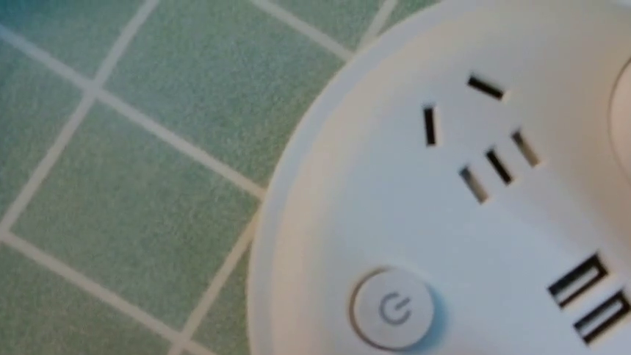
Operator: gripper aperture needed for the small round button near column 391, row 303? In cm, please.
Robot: 1.6 cm
